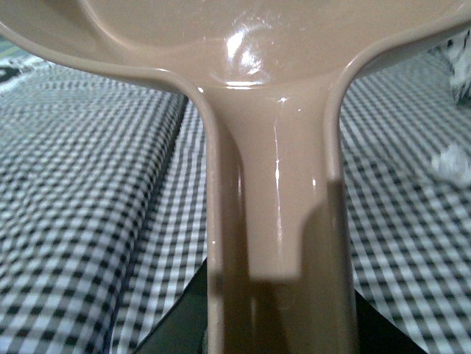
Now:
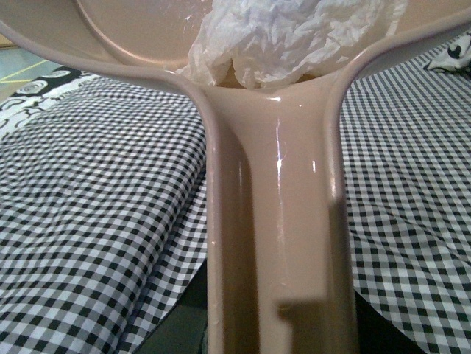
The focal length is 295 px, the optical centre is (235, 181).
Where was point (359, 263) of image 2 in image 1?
hidden
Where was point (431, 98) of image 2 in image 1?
hidden
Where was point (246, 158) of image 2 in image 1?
moved
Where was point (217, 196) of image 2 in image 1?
moved
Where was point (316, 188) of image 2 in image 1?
moved
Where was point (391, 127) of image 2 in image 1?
hidden
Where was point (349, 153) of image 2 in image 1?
hidden
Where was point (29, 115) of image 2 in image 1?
out of view
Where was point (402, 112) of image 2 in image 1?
hidden
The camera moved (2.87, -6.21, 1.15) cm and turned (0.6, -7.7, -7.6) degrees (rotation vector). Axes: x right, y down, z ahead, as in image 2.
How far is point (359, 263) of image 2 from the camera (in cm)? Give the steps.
Match in image 1: hidden, so can't triangulate
Estimated depth ≈ 41.7 cm
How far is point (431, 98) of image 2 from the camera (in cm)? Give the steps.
Match in image 1: hidden, so can't triangulate
Estimated depth ≈ 80.1 cm
